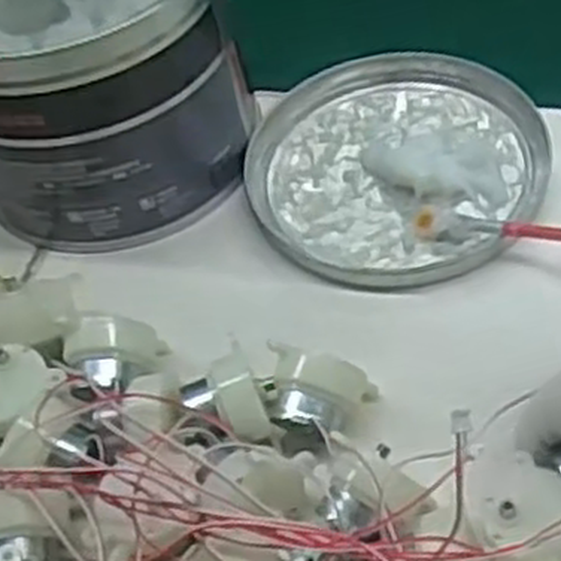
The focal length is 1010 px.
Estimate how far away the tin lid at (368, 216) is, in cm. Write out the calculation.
Opposite edges: (244, 170), (551, 170)
Real size ≈ 13.5 cm
Size in pixels = 551 - 244 = 307 px
Depth = focal length · real size / size in pixels = 1010 · 13.5 / 307 = 44.4 cm
